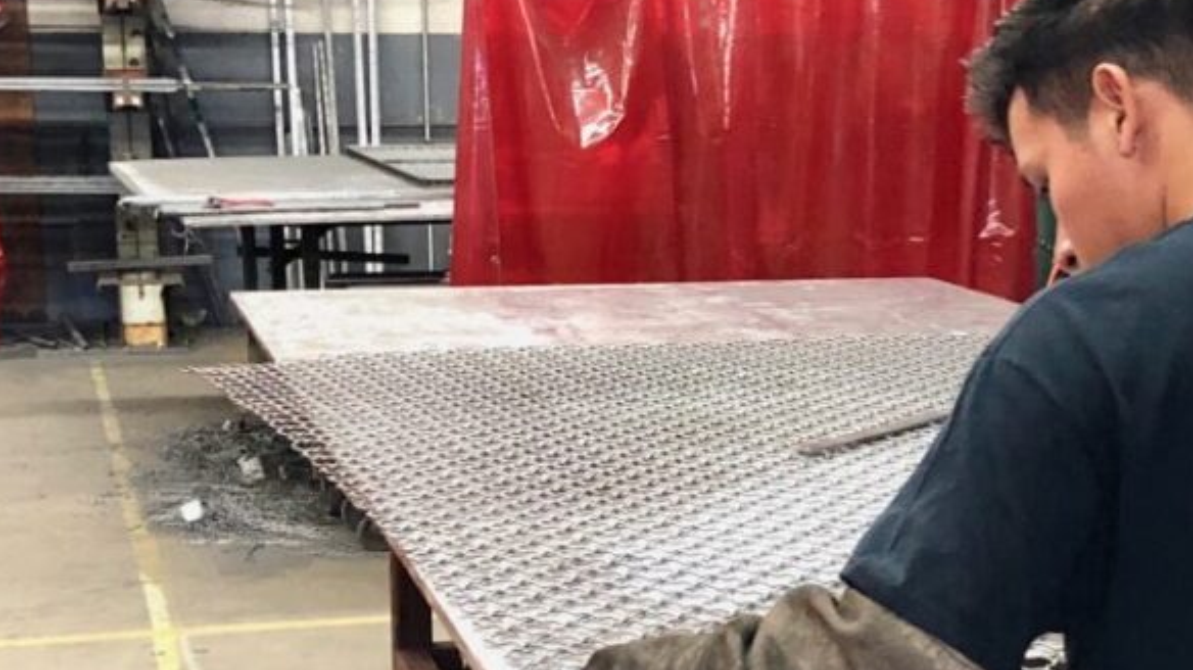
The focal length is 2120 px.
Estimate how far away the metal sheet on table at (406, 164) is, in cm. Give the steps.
Endpoints: (344, 152), (455, 152)
Physical span ~ 42.1 cm
Apparent span = 455 - 344 = 111 px
Distance from the camera = focal length * physical span / apparent span = 2120 * 42.1 / 111 = 804.1 cm
